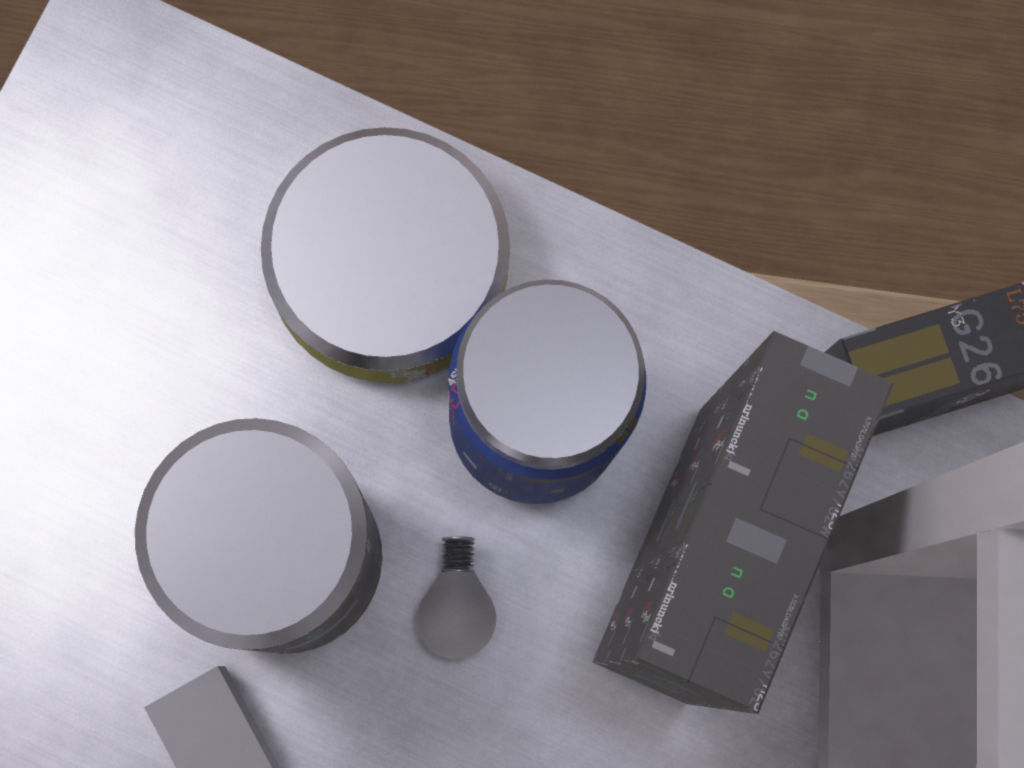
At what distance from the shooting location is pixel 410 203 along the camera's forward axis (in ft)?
2.048

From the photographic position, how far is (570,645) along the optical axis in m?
0.638

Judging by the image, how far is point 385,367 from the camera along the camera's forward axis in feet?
2.029

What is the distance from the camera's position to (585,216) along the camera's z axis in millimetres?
662

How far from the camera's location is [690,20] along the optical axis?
1441 mm

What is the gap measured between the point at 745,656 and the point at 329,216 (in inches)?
8.86

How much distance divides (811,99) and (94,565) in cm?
92.8

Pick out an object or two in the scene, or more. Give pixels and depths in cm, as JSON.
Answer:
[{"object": "box", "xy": [744, 527], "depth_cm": 49.2}]

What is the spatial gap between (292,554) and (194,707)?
0.381ft

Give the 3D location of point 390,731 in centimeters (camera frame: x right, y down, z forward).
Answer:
(-4.2, 12.0, 63.1)

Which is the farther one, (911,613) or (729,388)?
(911,613)

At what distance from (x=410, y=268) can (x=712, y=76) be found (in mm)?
860

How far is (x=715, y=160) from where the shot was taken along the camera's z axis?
56.06 inches

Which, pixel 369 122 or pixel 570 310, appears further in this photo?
pixel 369 122

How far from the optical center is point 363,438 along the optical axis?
647 mm

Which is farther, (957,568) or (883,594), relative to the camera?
(883,594)

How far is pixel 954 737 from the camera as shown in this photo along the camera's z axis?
2.031ft

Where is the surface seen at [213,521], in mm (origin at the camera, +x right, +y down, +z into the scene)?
(-84, 39, 519)
